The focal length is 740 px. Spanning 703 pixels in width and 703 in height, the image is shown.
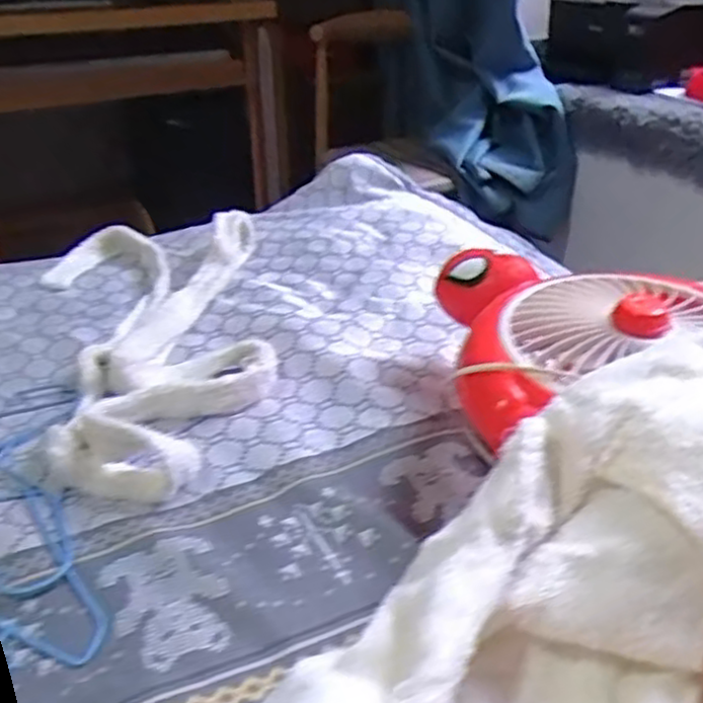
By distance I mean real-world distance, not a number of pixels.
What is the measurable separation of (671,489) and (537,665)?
11.8 cm

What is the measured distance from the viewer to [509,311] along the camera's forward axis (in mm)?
548

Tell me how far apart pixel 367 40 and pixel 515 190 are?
20.93 inches

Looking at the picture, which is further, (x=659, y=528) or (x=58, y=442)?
(x=58, y=442)

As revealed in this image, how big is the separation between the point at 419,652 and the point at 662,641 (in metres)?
0.123

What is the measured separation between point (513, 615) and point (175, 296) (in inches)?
20.09

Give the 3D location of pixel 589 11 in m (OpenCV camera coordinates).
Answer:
(0.561, -0.803, 1.747)

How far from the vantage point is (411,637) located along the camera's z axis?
35.5cm

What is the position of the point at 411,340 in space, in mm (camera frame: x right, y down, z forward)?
(59, -10, 721)

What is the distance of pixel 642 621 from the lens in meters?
0.369

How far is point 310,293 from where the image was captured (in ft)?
2.686

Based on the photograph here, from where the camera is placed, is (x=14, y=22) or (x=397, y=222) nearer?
(x=397, y=222)

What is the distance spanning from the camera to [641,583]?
0.373 meters

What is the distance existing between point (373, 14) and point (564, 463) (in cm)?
145.4

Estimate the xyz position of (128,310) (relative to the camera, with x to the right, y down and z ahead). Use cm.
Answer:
(-23.6, -4.3, 78.1)

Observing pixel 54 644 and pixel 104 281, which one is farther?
pixel 104 281

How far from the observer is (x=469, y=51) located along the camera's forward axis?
5.121 feet

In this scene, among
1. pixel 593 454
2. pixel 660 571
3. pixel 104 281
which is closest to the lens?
pixel 660 571

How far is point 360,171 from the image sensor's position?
1065mm

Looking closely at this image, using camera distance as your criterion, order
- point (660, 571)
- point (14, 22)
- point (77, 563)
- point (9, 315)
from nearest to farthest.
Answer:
point (660, 571)
point (77, 563)
point (9, 315)
point (14, 22)

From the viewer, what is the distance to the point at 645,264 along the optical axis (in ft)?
5.311

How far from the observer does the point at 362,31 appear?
5.375 ft

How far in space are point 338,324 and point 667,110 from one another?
0.938m
